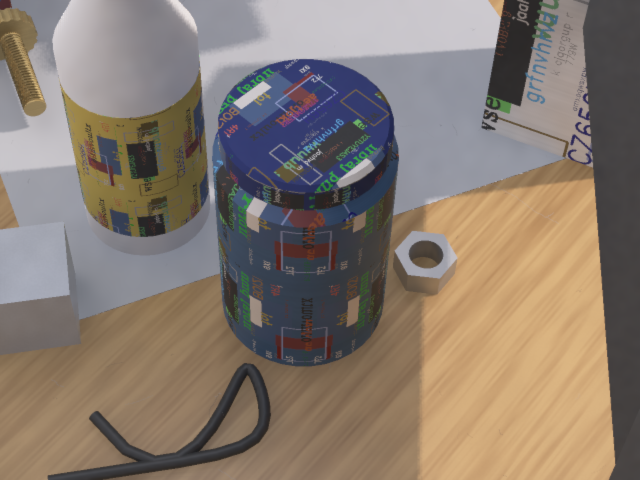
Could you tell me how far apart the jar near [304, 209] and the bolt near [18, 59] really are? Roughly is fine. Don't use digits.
Twenty-four centimetres
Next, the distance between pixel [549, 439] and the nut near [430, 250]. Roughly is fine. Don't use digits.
Eleven centimetres
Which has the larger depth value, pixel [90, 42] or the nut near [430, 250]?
The nut near [430, 250]
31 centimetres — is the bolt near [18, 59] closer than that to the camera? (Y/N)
N
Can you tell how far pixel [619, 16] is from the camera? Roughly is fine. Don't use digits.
Fifty-two centimetres
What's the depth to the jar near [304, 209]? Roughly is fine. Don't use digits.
Fifty-one centimetres
